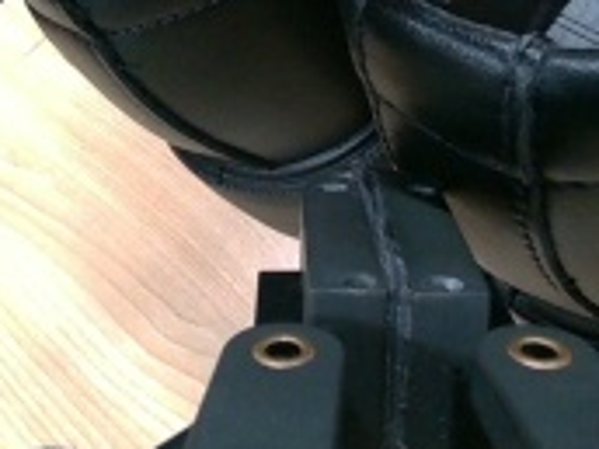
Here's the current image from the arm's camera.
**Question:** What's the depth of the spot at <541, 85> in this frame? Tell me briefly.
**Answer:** About 75 mm from the camera.

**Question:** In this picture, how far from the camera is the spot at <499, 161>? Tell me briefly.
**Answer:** That's 85 mm.

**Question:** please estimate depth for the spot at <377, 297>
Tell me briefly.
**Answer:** Approximately 82 mm.

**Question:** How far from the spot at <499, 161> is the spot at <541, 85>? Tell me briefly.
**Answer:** Estimated: 13 mm.

